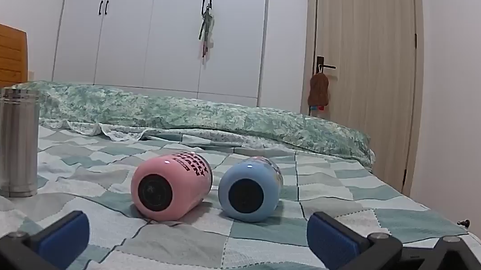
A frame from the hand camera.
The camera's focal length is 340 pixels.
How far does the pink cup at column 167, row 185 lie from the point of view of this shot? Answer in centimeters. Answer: 37.7 cm, roughly.
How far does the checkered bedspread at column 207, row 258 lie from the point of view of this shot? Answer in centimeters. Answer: 28.2 cm, roughly.
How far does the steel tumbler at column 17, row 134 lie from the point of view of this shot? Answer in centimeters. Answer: 38.9 cm, roughly.
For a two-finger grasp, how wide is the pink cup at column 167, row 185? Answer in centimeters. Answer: Roughly 7.7 cm.
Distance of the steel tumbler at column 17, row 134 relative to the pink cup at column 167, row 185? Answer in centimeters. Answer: That's roughly 20.8 cm.
